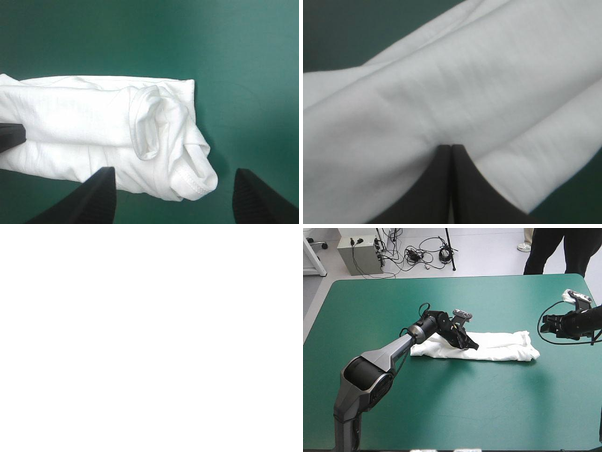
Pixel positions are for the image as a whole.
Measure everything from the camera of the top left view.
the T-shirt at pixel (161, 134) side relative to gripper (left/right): left
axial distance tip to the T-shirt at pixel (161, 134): 12 centimetres
